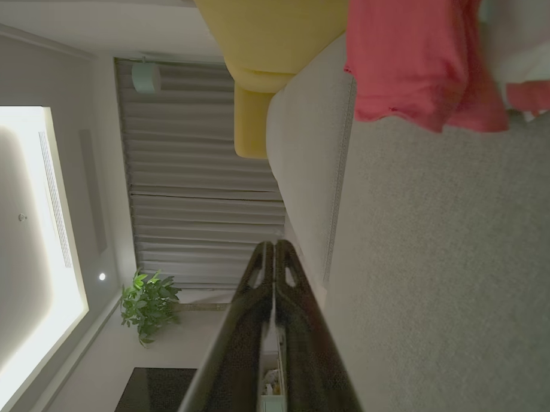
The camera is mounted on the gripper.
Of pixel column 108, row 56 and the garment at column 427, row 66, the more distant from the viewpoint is pixel column 108, row 56.
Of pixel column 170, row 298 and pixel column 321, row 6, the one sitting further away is pixel column 170, row 298.
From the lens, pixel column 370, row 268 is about 0.27 metres away.
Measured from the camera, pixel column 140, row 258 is 4.03 metres away.
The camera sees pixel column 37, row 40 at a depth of 2.37 metres.
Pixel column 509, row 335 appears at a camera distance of 0.13 metres.
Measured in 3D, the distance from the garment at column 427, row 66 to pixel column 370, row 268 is 0.19 metres.
